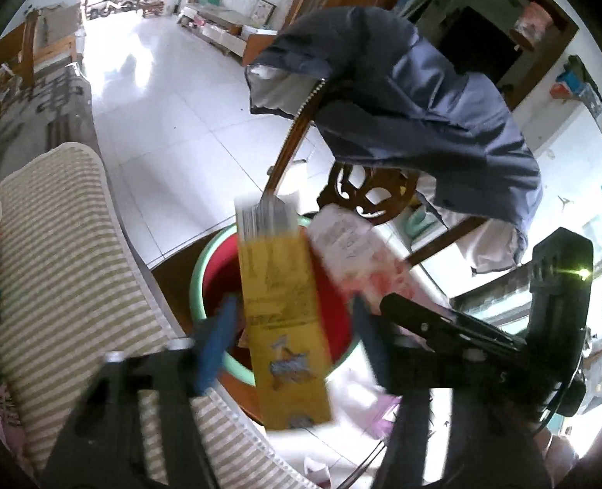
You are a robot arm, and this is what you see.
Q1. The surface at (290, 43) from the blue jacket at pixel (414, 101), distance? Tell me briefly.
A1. It comes to 24.5 centimetres.

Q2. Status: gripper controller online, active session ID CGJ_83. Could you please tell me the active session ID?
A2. CGJ_83

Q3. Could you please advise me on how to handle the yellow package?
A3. Grip it gently by its two long sides so that it isn't crushed.

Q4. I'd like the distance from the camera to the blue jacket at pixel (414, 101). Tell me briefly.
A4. Looks like 26.2 centimetres.

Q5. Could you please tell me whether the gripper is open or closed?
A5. It is open.

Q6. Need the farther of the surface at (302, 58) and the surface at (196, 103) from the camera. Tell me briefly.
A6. Farther: the surface at (196, 103)

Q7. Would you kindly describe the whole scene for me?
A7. This is an indoor room with a pale tiled floor, where a yellow package appears above a round, green-rimmed container with a red inside. A dark blue jacket hangs over a wooden chair, and a checked fabric surface is on the left. Parts of a black gripper are visible along the bottom and right side.

